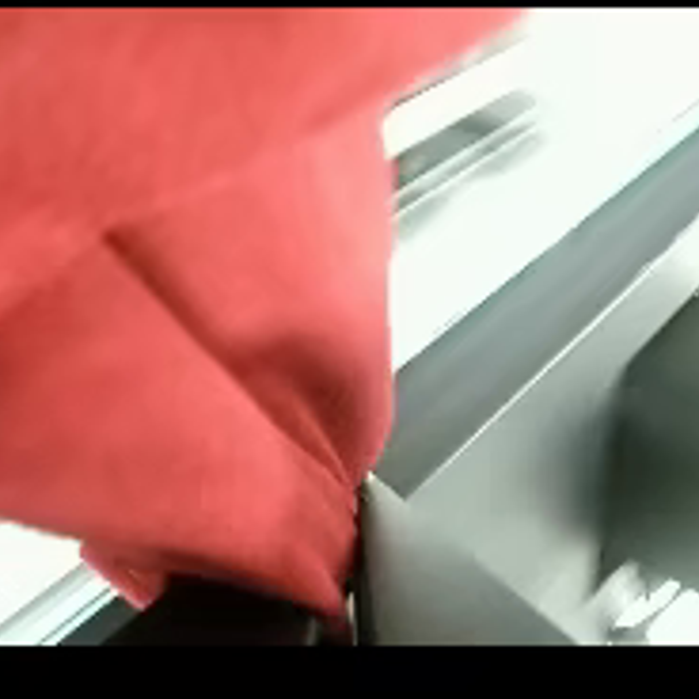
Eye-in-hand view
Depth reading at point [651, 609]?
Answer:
49.1 centimeters.
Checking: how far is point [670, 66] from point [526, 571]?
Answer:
19.7 centimeters.
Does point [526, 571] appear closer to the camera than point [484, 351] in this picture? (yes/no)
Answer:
No.
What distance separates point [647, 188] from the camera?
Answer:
34.7 centimeters.
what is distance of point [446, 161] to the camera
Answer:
24.9 centimeters.
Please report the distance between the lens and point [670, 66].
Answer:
33.9 centimeters.
